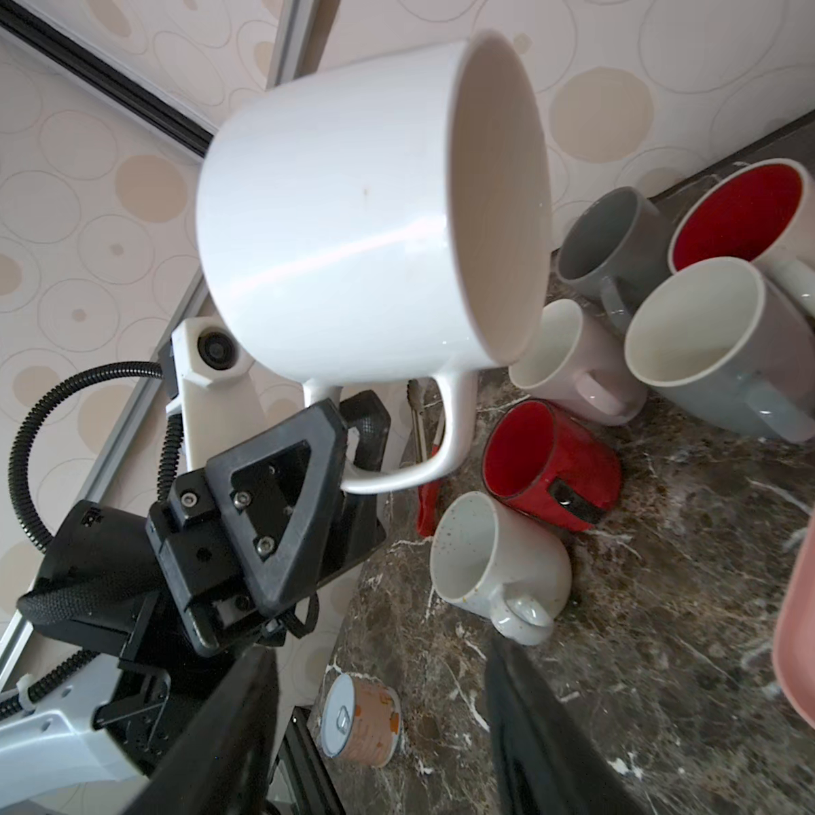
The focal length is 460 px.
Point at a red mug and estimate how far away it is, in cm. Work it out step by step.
Location: (553, 473)
Endpoints: (520, 511), (583, 428)
Apparent size = √((583 − 520)² + (511 − 428)²) = 104 px
Actual size ≈ 8.2 cm
Depth = focal length × actual size ÷ apparent size = 460 × 8.2 ÷ 104 = 36.3 cm
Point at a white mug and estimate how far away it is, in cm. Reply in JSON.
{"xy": [376, 188], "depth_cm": 10.6}
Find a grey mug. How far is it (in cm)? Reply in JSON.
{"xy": [621, 273], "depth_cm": 34.8}
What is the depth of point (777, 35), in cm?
37.2
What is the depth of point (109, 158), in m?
0.718
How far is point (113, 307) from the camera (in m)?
0.701
